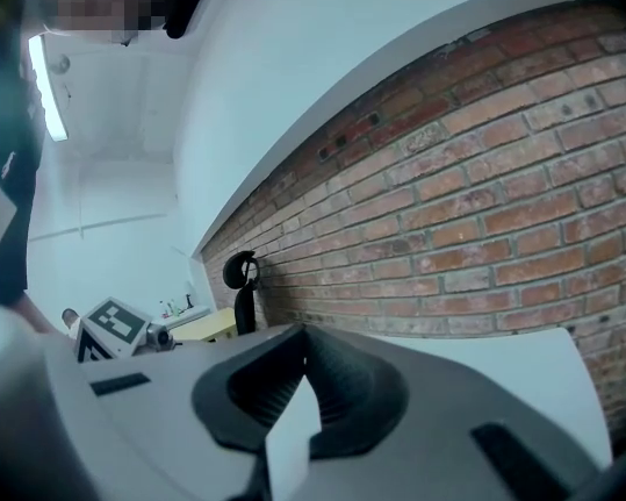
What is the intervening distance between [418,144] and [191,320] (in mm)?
2101

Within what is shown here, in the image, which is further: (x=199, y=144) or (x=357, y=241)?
(x=199, y=144)

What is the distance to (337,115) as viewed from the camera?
0.443 metres

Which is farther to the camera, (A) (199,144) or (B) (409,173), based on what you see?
(A) (199,144)

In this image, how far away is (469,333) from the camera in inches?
12.82

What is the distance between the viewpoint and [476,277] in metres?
0.305

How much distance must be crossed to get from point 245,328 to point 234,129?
2.647 ft

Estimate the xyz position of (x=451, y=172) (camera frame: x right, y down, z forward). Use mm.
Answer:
(299, -166, 300)

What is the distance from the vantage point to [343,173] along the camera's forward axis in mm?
486

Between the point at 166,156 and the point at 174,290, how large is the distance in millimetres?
1940

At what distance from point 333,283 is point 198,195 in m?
1.196

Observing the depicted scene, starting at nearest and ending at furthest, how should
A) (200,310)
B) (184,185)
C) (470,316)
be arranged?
(470,316)
(184,185)
(200,310)

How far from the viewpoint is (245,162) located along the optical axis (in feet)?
1.947

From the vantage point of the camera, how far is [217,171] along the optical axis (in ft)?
2.610

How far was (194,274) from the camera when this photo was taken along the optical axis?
1950 mm

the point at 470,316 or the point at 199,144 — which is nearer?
the point at 470,316

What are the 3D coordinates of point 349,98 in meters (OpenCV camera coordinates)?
(0.089, -0.379, 0.347)

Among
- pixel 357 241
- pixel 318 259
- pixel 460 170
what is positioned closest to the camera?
pixel 460 170

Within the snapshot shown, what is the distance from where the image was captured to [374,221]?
459mm

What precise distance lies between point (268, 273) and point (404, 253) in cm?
67.1

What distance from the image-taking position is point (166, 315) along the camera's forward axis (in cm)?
143.7

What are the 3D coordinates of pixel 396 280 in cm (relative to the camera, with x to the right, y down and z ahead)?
(22.6, 8.3, 44.6)

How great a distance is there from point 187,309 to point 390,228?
7.323ft
